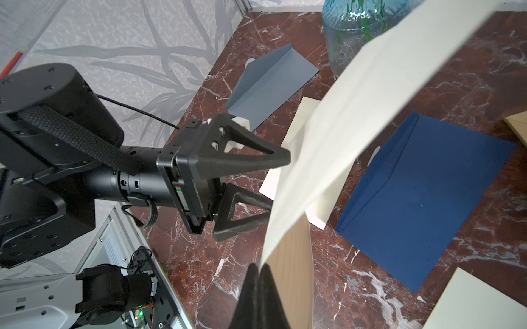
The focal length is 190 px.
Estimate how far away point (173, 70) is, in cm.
57.6
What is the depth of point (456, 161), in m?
0.259
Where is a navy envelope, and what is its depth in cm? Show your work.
Position in the image: (432, 170)
Opposite edges: (371, 259), (462, 127)
Span in pixels = √((462 - 371)² + (259 - 127)²) = 160 px
Actual span ≈ 22.1 cm
Depth = focal length · actual span / span in pixels = 190 · 22.1 / 160 = 26.2 cm
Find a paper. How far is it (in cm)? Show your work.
Position in the image: (273, 77)
Opposite edges: (248, 63), (284, 102)
Span in pixels = √((284 - 248)² + (102 - 63)²) = 53 px
Actual span ≈ 12.2 cm
Depth = focal length · actual span / span in pixels = 190 · 12.2 / 53 = 43.7 cm
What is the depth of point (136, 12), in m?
0.463
